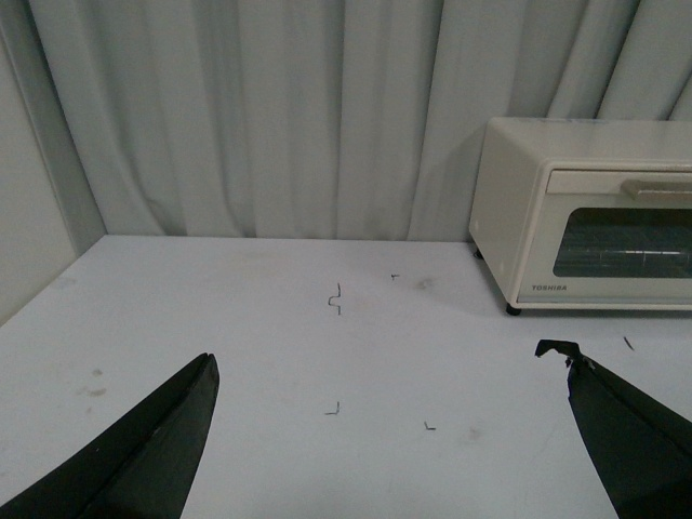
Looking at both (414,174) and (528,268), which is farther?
(414,174)

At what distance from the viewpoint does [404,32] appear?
1.729 ft

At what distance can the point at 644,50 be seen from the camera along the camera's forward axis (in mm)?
531

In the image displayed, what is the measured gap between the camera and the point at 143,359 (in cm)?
46.4

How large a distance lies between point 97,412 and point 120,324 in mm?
136

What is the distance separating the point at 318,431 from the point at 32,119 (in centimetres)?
51.9

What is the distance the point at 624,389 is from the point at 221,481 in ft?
1.099

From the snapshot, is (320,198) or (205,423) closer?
(205,423)

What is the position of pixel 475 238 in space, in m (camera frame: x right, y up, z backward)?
(0.191, 0.040, -0.637)

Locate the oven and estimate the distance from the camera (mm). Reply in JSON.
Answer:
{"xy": [584, 216], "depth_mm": 452}

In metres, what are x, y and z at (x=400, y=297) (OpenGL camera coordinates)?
(0.073, -0.042, -0.572)

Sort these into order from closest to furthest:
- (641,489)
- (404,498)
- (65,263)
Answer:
(641,489)
(404,498)
(65,263)

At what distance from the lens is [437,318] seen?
53.2 centimetres

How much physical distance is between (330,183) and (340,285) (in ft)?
0.514

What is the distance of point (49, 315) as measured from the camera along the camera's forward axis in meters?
0.526

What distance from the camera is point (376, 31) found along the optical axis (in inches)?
20.69

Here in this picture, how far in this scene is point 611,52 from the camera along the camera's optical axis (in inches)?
21.55

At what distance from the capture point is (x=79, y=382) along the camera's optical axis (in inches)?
17.03
